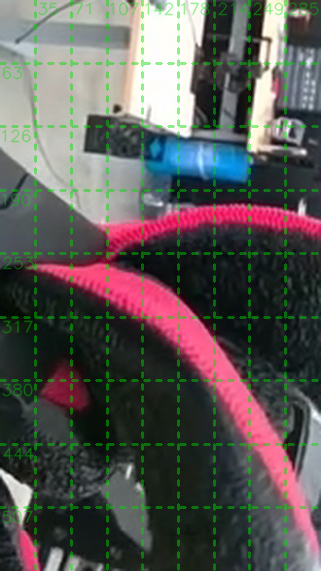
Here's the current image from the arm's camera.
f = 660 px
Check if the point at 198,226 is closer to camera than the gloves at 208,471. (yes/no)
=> no
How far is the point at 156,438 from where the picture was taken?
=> 9.1 cm
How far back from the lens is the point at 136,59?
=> 185.3 cm
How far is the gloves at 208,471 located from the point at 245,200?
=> 457.4 cm
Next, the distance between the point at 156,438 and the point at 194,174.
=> 438.7 cm
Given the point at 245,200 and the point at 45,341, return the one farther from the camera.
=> the point at 245,200
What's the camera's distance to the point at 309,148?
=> 456.7 cm
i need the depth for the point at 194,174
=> 440.1 cm
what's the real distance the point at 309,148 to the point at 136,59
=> 296.2 cm
